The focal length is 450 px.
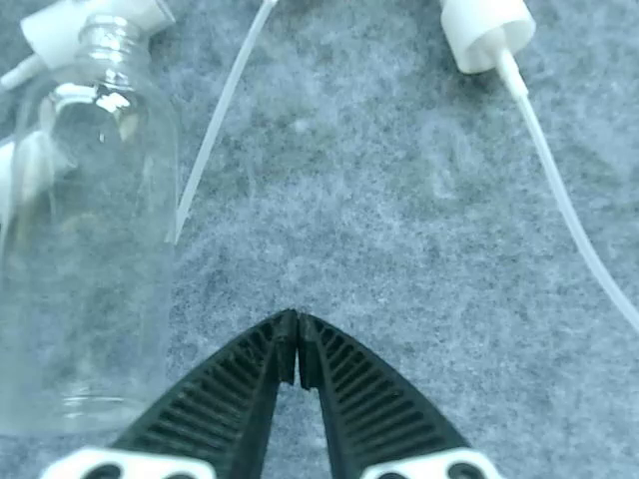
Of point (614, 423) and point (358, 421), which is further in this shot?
point (614, 423)

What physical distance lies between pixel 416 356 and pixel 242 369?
5.4cm

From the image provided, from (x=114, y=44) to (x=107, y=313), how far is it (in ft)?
0.26

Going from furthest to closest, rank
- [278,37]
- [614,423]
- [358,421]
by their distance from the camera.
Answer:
[278,37] > [614,423] > [358,421]

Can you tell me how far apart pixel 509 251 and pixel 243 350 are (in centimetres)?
8.1

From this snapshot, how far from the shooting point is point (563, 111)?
13.8 cm

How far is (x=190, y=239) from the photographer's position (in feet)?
0.46

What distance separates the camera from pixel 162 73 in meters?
0.15

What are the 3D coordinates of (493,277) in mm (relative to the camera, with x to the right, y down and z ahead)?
(48, 11, 132)

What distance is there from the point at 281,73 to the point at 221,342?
0.09 metres

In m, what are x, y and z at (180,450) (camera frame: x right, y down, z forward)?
(-0.026, 0.037, 0.079)

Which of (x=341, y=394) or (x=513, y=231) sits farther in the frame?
(x=513, y=231)

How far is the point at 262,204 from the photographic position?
139mm

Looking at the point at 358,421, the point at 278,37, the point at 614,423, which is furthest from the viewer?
the point at 278,37

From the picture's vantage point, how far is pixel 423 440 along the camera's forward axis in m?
0.08

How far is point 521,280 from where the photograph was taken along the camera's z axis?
132mm

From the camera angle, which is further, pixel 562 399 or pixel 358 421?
pixel 562 399

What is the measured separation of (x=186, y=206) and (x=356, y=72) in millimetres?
69

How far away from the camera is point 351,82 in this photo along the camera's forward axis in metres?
0.14

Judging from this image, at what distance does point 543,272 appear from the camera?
0.13 m

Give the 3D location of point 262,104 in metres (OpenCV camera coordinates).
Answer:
(-0.022, -0.043, 0.144)

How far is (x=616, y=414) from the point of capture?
125 mm

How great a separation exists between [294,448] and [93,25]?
0.442ft
